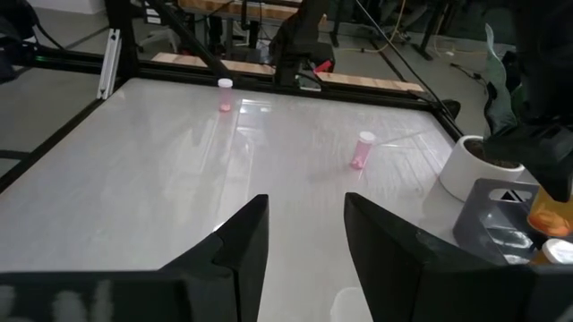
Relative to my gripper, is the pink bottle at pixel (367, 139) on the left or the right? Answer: right
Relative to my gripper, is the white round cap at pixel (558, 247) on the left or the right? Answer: right
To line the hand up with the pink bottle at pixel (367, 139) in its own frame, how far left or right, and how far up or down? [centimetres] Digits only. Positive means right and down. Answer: 11.8, 7.6
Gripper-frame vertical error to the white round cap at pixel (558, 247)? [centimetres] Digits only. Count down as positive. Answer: 13.9
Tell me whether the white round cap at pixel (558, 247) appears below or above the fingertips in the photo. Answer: below
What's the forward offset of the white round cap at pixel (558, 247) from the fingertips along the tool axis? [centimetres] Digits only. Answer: 15.9
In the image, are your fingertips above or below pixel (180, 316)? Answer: above
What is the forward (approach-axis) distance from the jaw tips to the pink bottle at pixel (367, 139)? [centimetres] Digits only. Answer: 34.7
